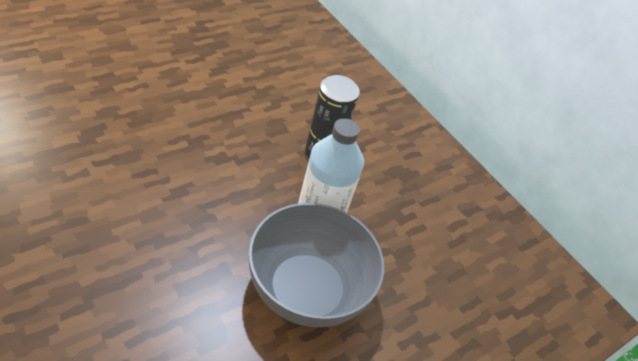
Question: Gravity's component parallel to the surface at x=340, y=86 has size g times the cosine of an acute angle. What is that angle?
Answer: 90 degrees

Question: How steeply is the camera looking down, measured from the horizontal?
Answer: 47 degrees

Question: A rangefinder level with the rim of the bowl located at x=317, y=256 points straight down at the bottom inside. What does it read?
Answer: 6.3 centimeters

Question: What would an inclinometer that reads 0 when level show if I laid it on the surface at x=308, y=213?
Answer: 80 degrees

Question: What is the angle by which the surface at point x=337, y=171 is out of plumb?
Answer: 31 degrees

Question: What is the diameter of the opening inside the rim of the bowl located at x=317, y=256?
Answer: 15.1 centimeters

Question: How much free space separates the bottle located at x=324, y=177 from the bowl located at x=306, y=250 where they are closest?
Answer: 0.5 centimeters

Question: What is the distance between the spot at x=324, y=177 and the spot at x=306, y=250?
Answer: 10.6 centimeters

